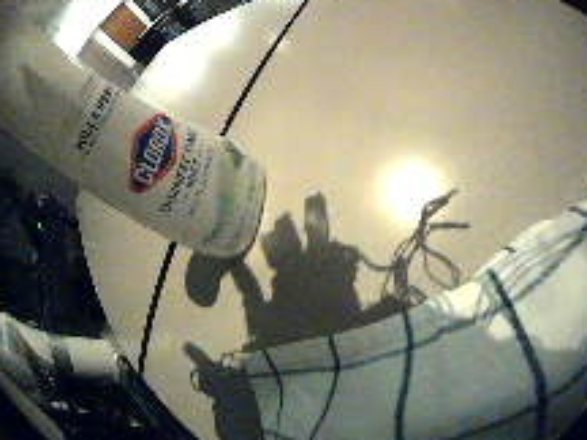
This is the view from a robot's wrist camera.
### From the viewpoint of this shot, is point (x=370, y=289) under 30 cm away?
yes

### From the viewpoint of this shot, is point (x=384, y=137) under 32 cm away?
yes

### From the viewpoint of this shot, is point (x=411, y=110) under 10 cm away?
no

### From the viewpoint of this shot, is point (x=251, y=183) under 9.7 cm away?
no

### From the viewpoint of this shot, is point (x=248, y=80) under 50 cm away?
yes

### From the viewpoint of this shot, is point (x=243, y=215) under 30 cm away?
yes

